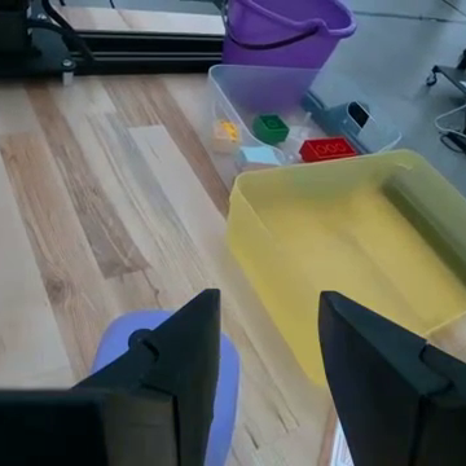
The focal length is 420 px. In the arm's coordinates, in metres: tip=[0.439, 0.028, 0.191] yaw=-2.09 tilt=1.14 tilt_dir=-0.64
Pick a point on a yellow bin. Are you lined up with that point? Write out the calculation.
Yellow bin: at (359, 227)
Going straight down, the gripper lands: below the image
Gap right in the image ≈ 0.188 m
Gap up in the image ≈ 0.269 m
Image right, in the arm's axes = (cos(yaw), sin(yaw)) = (cos(-2.09), sin(-2.09)) = (-0.496, -0.868)
Image up, in the arm's axes = (-sin(yaw), cos(yaw)) = (0.868, -0.496)
Move = gap right * image right + gap up * image up = 0.188 * (-0.496, -0.868) + 0.269 * (0.868, -0.496) = (0.140, -0.297) m
Target = tip + move = (0.439, 0.028) + (0.140, -0.297) = (0.579, -0.269) m
Distance to move = sqrt(0.140^2 + (-0.297)^2) = 0.328 m
Lined up (within 0.02 m)? 0.328 >= 0.02, so no
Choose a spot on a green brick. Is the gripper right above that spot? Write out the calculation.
Green brick: at (271, 128)
Going straight down, the gripper lands: below the image
Gap right in the image ≈ 0.084 m
Gap up in the image ≈ 0.385 m
Image right, in the arm's axes = (cos(yaw), sin(yaw)) = (cos(-2.09), sin(-2.09)) = (-0.496, -0.868)
Image up, in the arm's axes = (-sin(yaw), cos(yaw)) = (0.868, -0.496)
Move = gap right * image right + gap up * image up = 0.084 * (-0.496, -0.868) + 0.385 * (0.868, -0.496) = (0.293, -0.264) m
Target = tip + move = (0.439, 0.028) + (0.293, -0.264) = (0.732, -0.236) m
Distance to move = sqrt(0.293^2 + (-0.264)^2) = 0.394 m
Lined up (within 0.02 m)? 0.394 >= 0.02, so no
